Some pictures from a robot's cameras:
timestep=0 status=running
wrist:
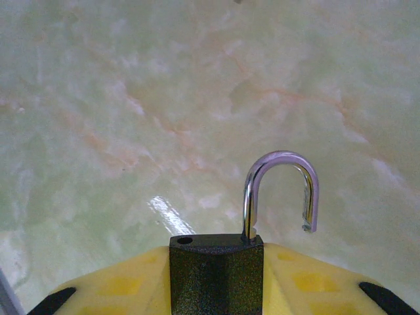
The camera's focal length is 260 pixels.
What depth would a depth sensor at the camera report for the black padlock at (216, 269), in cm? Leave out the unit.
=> 8.0
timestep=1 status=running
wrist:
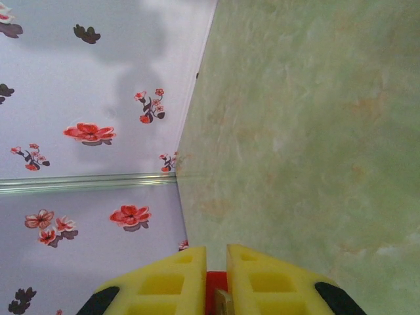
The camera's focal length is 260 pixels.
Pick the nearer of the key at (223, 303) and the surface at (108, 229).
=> key at (223, 303)
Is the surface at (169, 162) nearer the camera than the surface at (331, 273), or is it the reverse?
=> surface at (331, 273)
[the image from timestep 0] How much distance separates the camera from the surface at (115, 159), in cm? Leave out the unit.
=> 18.1
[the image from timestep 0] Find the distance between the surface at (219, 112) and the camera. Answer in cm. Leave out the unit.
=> 15.4
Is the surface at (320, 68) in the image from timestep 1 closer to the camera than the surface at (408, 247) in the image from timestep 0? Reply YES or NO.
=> NO
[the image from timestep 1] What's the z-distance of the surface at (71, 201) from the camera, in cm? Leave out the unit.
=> 74.8
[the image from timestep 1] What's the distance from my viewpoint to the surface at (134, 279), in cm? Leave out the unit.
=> 6.8
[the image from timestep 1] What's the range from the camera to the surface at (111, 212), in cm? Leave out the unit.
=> 76.3
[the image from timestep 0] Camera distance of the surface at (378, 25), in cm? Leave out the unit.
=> 12.6
